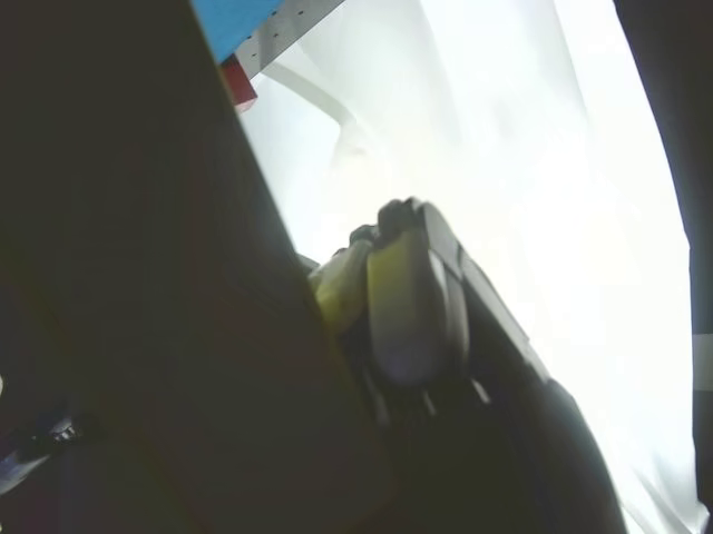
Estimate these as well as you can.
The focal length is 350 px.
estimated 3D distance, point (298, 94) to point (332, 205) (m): 0.101
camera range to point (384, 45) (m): 0.260
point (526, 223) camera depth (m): 0.263
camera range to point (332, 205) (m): 0.331
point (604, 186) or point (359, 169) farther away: point (359, 169)
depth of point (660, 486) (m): 0.311
